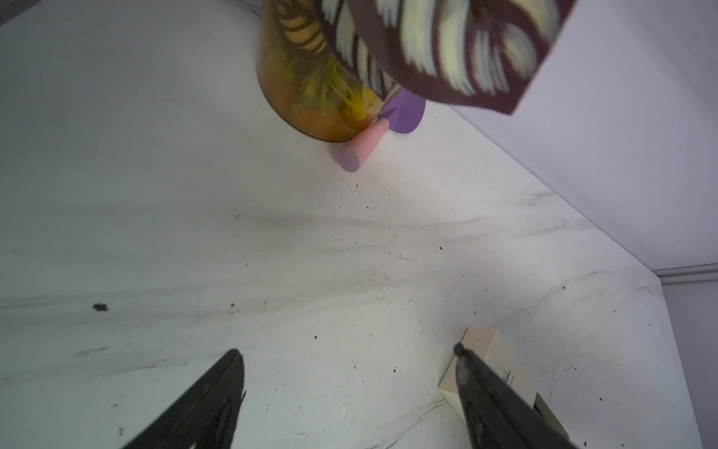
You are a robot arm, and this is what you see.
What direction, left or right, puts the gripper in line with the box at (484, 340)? right
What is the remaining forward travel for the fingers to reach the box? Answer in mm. 123
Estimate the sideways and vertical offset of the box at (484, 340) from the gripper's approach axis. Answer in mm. right 140, down 139
